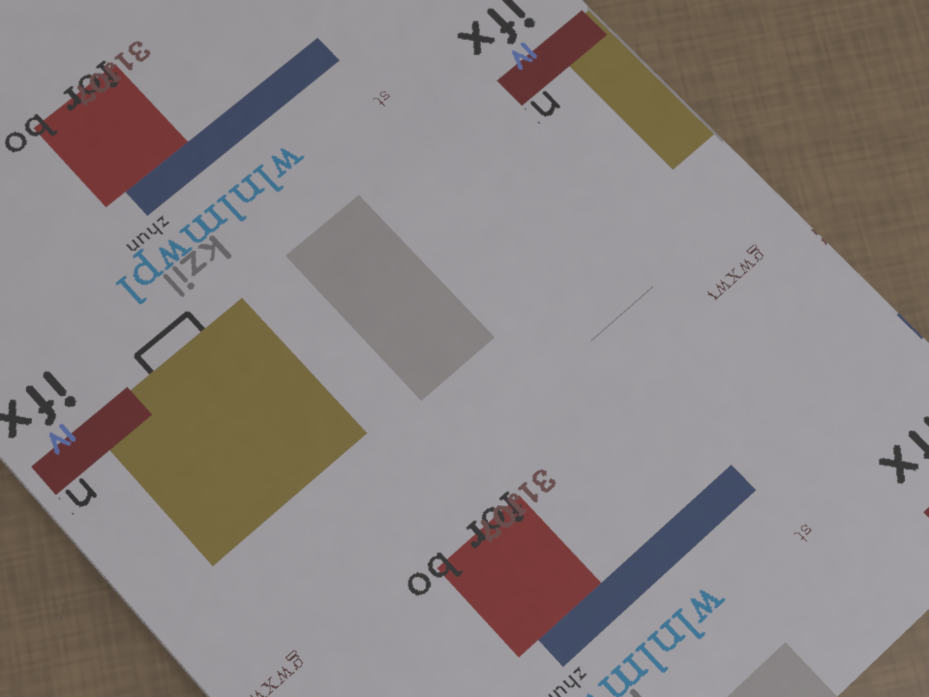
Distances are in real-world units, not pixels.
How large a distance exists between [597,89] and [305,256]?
78 mm

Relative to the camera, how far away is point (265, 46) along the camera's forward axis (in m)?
0.507

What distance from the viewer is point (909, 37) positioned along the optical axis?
1.726 feet

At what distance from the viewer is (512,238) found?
49.4cm

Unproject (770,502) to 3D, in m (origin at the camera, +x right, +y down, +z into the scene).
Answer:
(0.067, 0.034, 0.476)

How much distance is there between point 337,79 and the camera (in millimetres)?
505

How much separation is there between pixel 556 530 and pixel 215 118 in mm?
123

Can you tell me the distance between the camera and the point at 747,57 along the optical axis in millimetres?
524

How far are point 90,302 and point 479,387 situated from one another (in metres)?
0.089

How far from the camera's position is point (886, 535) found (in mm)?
475

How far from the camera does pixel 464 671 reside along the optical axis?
46.4 cm

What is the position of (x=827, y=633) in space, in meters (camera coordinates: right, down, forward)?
(0.078, 0.061, 0.468)

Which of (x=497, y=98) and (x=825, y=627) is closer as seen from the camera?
(x=825, y=627)

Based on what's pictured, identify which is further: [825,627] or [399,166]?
[399,166]

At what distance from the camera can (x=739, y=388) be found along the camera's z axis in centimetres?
48.4

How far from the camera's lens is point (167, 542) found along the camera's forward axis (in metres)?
0.471

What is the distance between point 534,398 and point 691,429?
0.035 metres

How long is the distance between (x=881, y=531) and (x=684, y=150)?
98 millimetres

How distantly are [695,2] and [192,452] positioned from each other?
165 millimetres

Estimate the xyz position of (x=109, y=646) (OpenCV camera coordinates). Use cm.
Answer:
(-7.8, 6.5, 47.8)
